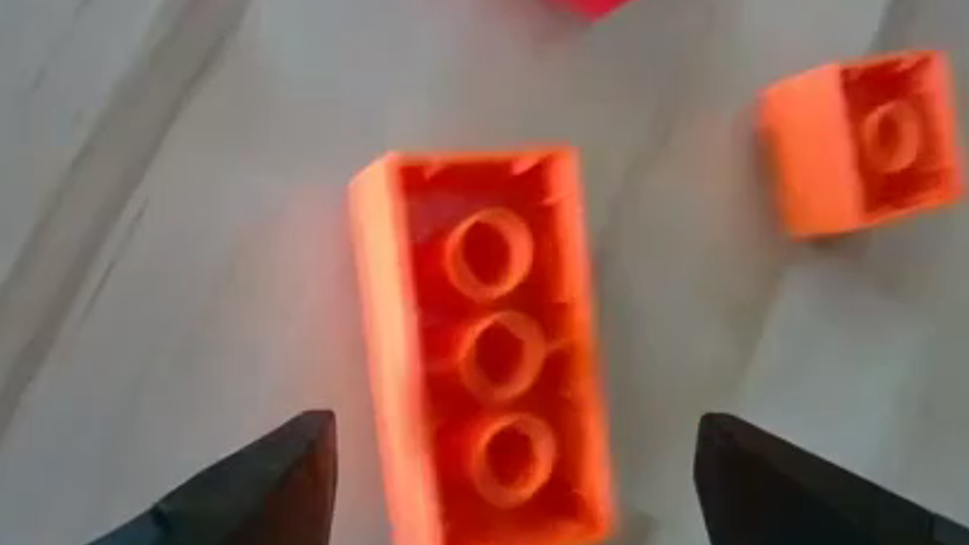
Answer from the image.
Q: For someone standing in front of the camera and facing it, is the orange block near (x=857, y=118) to their right or left?
A: left
Q: Suppose the robot picks up the orange block near (x=857, y=118), then the long orange plastic brick near (x=468, y=217). Which way does its hand move between the picks, left or right?
A: left
